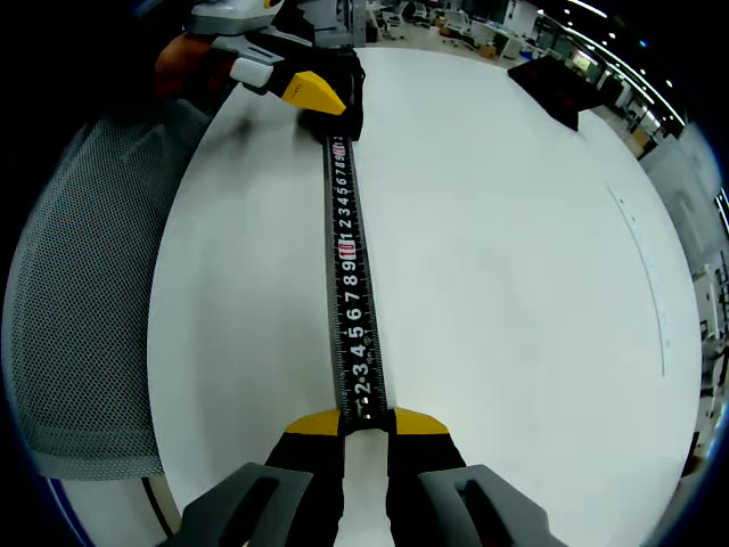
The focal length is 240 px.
1. the point at column 562, row 182 vs the point at column 436, row 260, which is further away
the point at column 562, row 182
2. Estimate the camera's range to the point at column 428, row 148.
approximately 18.3 cm
3. is the point at column 361, row 378 closer than 4.6 cm to the camera
Yes or no?
no
4. So how far away from us is the point at column 237, row 400 in this picture?
approximately 12.4 cm
5. Estimate depth: the point at column 312, row 225.
approximately 15.9 cm
6. How far away from the viewer does the point at column 262, row 243 sit?
approximately 15.5 cm
7. How far is the point at column 361, row 378 located from the point at column 562, row 182?
approximately 27.5 cm
